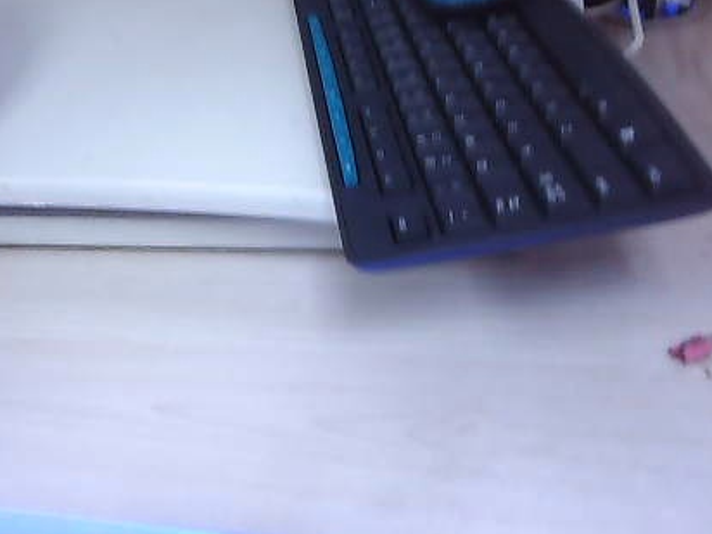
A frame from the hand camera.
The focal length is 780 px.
[request] What is the depth value of the point at <609, 244>? [cm] Round it. Leave out the unit.
[reply] 40
[request] I'm trying to tell which is farther from the camera, the small pink scrap seen at <695, 355> or the point at <362, 63>.
[reply] point at <362, 63>
[request] Find the depth of the point at <619, 339>. [cm] Round it. Leave out the unit.
[reply] 35
[request] Farther one, the point at <688, 173> or the point at <692, 291>?
[reply] point at <692, 291>
[request] Measure the point at <536, 18> to the small pink scrap seen at <695, 355>, straight line. [cm] Round it. Leave out the unit.
[reply] 19
[request] What's the camera depth reading for the point at <505, 190>? [cm] Round it. Leave out the unit.
[reply] 31
[request] Distance of the point at <536, 18> from the lens? [cm] Round it. Leave out the unit.
[reply] 42
